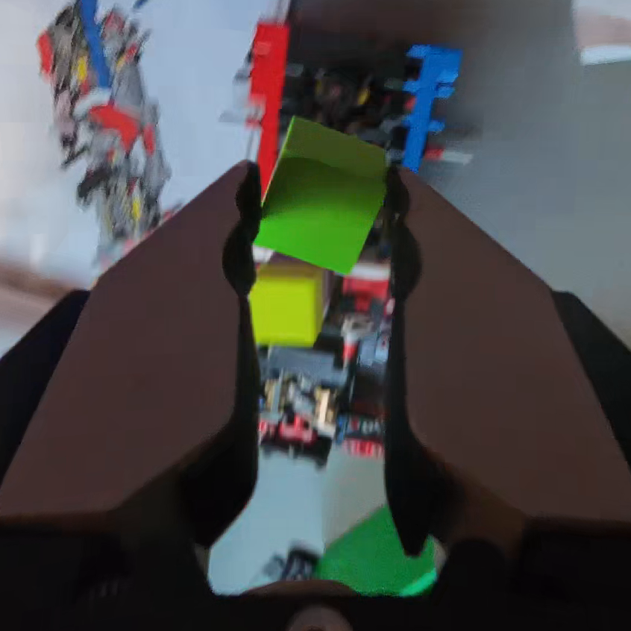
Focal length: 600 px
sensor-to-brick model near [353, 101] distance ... 263 mm.
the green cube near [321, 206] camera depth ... 131 mm.
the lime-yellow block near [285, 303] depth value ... 236 mm.
